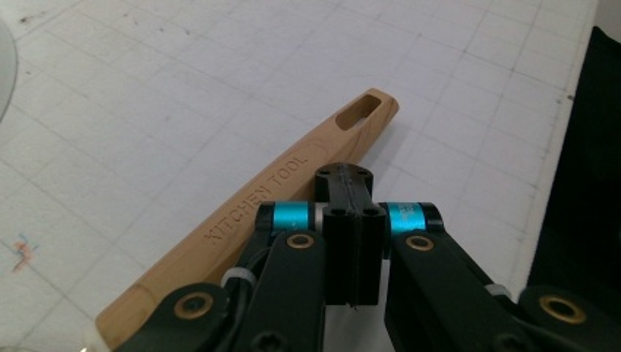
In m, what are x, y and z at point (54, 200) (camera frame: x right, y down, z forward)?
(-0.091, 0.009, 0.113)

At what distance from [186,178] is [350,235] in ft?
0.241

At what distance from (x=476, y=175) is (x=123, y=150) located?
137mm

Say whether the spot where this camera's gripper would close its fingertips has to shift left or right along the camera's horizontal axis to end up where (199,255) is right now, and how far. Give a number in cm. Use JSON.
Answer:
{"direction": "left", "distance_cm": 3.8}

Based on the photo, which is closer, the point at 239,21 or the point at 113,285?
the point at 113,285

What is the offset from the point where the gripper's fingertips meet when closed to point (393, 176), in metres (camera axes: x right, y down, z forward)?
(0.021, -0.006, 0.006)

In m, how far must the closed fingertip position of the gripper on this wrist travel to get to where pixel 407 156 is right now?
0.033

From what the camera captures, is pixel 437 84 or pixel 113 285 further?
pixel 437 84

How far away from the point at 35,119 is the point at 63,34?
0.057 m

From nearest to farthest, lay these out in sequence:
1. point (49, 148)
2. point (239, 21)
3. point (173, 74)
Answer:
point (49, 148) → point (173, 74) → point (239, 21)

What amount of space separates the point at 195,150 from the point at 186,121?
0.016m

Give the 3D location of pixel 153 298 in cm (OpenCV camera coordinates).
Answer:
(-3.6, 2.8, 7.3)

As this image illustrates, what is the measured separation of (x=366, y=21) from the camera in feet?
0.550

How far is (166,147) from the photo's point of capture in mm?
125

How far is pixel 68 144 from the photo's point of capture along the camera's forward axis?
0.412ft

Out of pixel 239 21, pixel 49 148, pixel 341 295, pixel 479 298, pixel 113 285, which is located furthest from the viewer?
pixel 239 21

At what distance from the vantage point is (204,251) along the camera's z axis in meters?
0.080

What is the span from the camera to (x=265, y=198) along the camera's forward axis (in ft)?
0.291

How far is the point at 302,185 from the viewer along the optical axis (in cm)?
9.1

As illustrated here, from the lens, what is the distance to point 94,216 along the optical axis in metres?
0.110

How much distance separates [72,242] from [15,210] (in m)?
0.027

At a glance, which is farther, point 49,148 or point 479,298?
point 49,148

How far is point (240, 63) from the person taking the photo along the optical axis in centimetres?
15.1

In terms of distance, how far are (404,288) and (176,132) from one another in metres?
0.107

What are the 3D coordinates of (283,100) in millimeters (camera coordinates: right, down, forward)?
(-11, -32, 139)

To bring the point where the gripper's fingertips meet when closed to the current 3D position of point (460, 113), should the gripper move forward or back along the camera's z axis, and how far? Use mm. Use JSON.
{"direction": "forward", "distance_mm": 23}

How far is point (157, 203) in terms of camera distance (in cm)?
11.3
